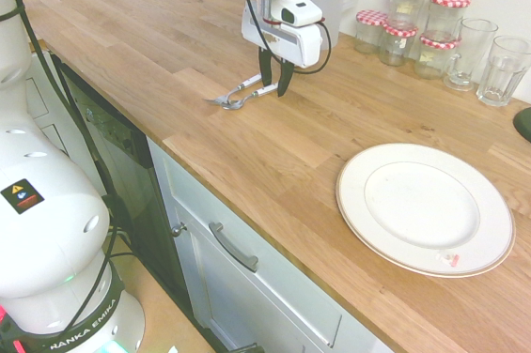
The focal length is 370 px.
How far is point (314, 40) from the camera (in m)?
0.673
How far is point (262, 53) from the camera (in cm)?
78.1
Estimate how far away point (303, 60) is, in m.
0.682
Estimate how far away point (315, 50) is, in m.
0.683
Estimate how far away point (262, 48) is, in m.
0.775
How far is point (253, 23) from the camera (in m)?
0.762
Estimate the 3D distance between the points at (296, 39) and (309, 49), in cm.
3.2
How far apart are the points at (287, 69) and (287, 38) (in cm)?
6.6
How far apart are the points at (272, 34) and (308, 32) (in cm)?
9.3
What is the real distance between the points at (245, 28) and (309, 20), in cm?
18.1
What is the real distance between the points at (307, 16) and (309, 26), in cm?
2.4
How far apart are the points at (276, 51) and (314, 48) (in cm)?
8.7
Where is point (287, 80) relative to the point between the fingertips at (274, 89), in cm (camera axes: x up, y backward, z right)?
1.4, 4.8, 2.5
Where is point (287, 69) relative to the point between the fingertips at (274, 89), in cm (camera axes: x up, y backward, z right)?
3.4, 7.3, 2.4
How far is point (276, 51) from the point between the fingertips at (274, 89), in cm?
10.5
